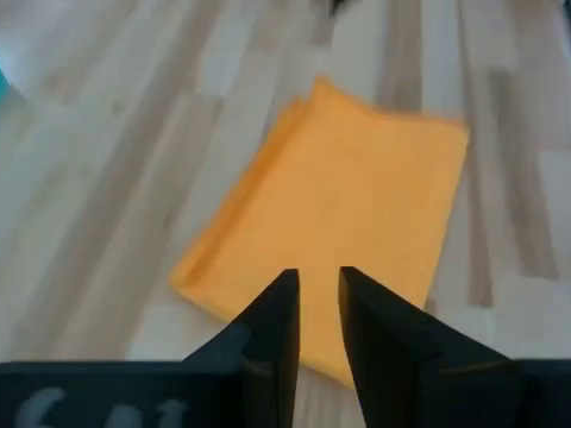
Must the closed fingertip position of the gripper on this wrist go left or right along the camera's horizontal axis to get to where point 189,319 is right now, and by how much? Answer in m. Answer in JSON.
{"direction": "left", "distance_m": 0.070}

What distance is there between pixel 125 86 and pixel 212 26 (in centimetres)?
11.8

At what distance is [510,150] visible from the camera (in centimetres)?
30.5

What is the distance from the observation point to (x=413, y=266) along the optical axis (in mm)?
258

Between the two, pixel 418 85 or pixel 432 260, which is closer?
pixel 432 260

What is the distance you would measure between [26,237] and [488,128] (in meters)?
0.373

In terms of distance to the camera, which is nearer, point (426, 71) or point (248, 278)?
point (248, 278)

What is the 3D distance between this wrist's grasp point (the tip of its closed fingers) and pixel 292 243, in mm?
162

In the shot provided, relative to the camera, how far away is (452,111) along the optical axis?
330mm

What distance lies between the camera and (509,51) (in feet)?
1.202

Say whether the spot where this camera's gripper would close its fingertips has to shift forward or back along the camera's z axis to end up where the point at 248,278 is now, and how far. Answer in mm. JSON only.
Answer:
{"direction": "forward", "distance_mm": 149}

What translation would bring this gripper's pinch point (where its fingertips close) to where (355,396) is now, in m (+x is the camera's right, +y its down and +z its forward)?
(0.031, 0.084, 0.109)

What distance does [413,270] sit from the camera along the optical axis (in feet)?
0.842

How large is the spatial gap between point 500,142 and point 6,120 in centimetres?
43.7

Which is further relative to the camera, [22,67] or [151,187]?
[22,67]

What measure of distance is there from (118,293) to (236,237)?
8.8 centimetres

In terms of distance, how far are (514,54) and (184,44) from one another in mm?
324

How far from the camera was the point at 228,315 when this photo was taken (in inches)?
9.67

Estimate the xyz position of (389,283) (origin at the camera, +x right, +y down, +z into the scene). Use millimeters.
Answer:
(68, 46, 253)

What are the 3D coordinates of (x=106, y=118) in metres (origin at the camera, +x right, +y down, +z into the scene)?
(-0.164, -0.087, 0.349)

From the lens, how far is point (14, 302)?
0.843ft

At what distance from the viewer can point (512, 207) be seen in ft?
0.911

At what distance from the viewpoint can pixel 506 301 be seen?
0.243 metres

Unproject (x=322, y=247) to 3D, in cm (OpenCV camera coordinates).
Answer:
(2.6, 2.4, 26.9)

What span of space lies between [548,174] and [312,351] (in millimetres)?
223
